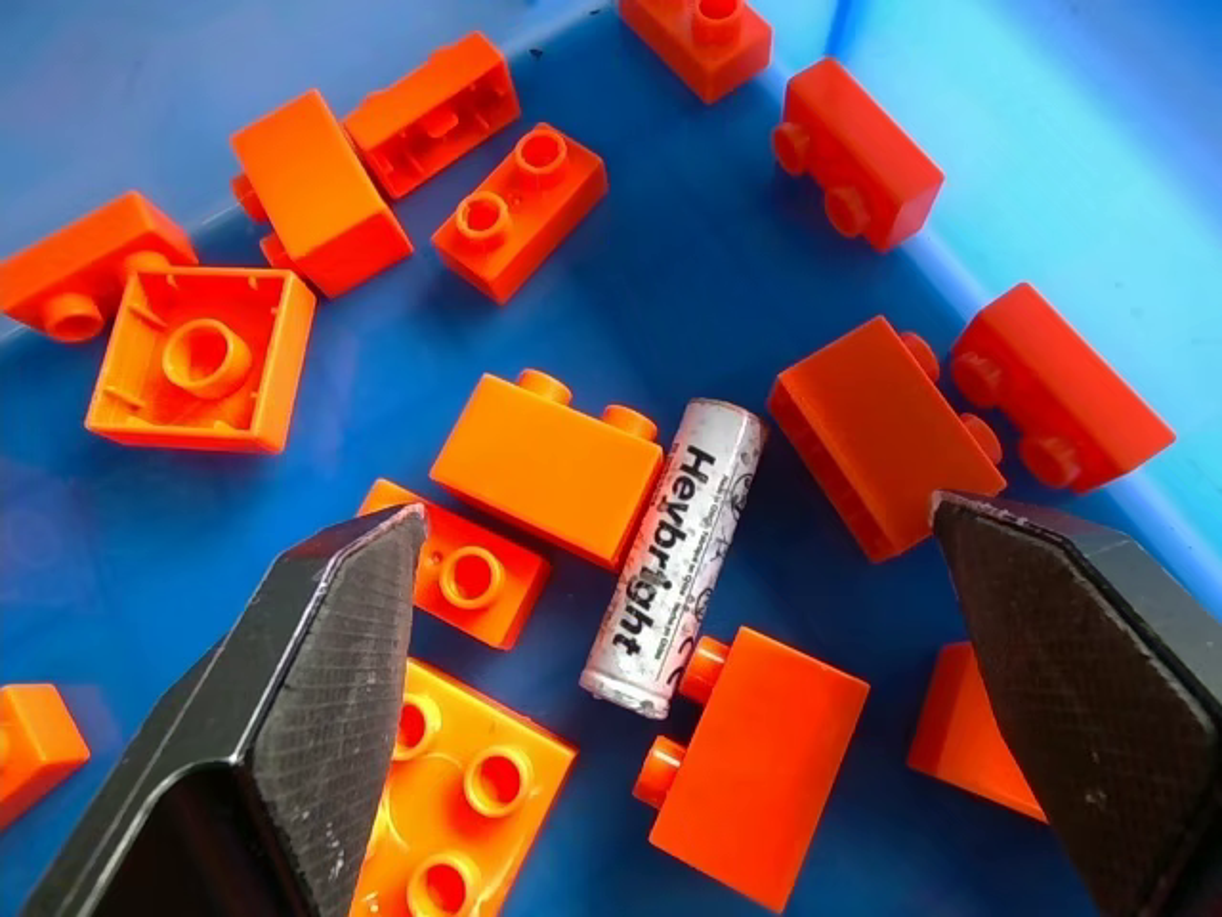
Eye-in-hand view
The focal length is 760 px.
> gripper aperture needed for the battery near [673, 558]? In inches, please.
0.6 inches.
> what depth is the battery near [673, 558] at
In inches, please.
4.7 inches.
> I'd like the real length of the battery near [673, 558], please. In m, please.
0.051 meters.
